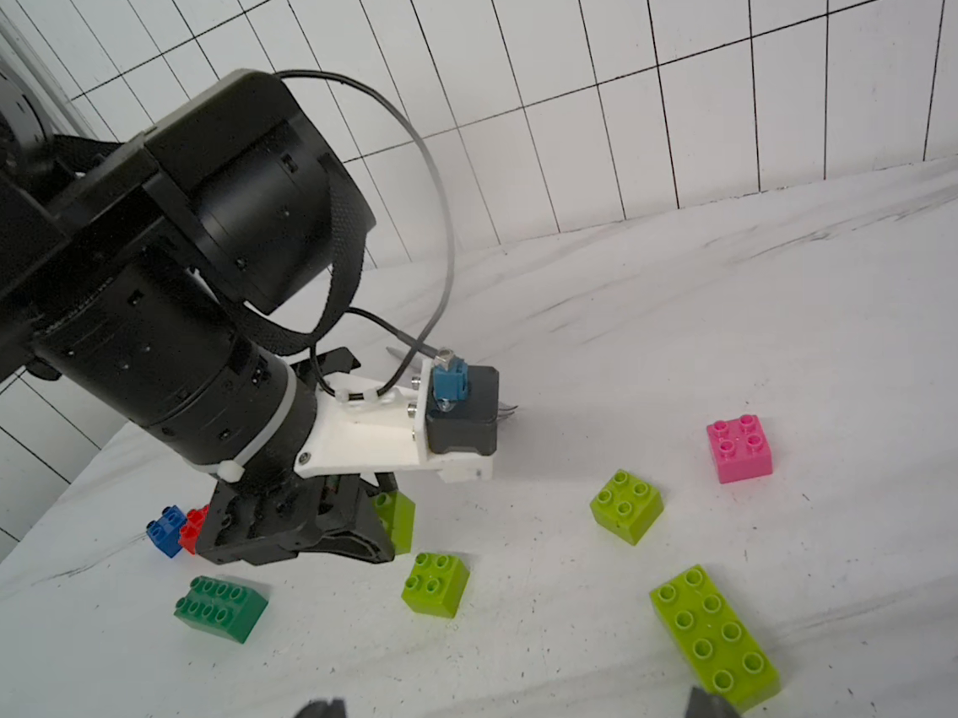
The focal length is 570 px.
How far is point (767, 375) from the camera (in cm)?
40.7
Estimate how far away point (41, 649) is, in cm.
47.8
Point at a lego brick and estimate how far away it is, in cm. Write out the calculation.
Pixel: (714, 637)
Edges: (688, 662), (742, 622)
Apparent span = sqrt((742 - 688)^2 + (662 - 622)^2) = 67 px
Real span: about 3.3 cm
Distance from the camera = focal length * real span / apparent span = 570 * 3.3 / 67 = 28.1 cm
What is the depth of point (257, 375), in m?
0.242
